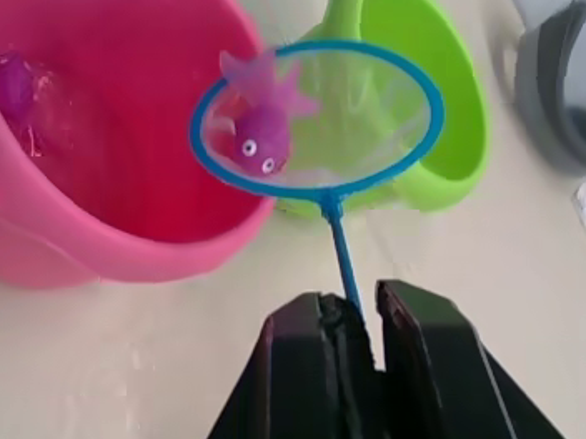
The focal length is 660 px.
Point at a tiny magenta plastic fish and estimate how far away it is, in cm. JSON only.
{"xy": [273, 100], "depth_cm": 19.7}
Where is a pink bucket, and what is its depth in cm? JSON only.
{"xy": [140, 14], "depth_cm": 22.6}
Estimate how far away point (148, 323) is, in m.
0.269
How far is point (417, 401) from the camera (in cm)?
6.6
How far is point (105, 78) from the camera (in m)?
0.248
